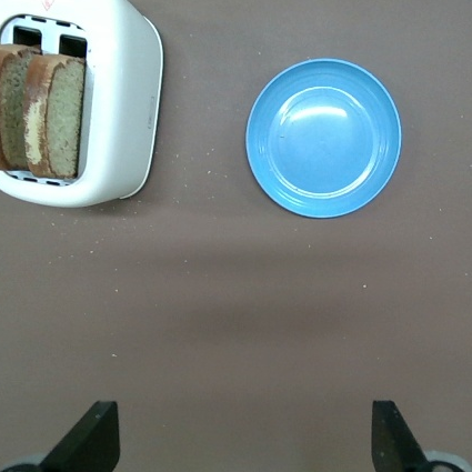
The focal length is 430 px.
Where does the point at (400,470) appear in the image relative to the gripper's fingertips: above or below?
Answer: In the image, the point at (400,470) is below the gripper's fingertips.
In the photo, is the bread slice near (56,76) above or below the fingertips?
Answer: In the photo, the bread slice near (56,76) is above the fingertips.
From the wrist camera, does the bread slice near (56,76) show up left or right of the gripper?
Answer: It's left for the bread slice near (56,76).
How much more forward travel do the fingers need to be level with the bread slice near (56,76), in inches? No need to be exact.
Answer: Around 8 in forward.
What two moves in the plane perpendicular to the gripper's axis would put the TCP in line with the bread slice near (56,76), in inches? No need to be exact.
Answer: Move the gripper 7 in left and 7 in up.
